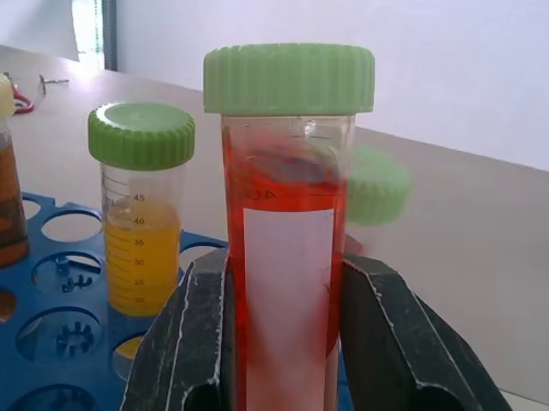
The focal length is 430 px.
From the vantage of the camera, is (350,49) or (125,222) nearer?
(350,49)

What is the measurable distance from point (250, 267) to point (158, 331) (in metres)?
0.03

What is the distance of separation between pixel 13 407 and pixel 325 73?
0.13 m

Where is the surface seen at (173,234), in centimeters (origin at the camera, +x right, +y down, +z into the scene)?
(-3.7, 1.1, 15.8)

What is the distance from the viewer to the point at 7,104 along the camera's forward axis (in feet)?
0.49

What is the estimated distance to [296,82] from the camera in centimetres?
7.4

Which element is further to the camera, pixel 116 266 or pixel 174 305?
pixel 116 266

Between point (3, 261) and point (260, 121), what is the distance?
5.83 inches

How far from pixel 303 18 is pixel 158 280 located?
0.75m

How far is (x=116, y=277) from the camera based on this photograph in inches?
6.29

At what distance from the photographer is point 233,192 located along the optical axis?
86 mm

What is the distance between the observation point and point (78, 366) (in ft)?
0.45

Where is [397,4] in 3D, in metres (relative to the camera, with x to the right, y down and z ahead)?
(0.208, -0.341, 0.749)

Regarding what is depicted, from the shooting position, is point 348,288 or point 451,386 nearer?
point 451,386

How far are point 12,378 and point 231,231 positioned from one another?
9.6 centimetres

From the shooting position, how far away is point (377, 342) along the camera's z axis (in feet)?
0.24

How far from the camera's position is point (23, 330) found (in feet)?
0.49

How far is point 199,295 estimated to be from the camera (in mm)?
74

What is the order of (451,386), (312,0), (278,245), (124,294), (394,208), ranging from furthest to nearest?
(312,0), (124,294), (394,208), (278,245), (451,386)

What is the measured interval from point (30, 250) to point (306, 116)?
159mm

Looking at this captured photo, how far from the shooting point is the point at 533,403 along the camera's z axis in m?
0.22

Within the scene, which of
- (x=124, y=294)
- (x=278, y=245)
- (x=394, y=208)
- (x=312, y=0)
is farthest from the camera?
(x=312, y=0)

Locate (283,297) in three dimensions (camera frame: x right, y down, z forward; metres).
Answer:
(0.002, 0.018, 0.085)
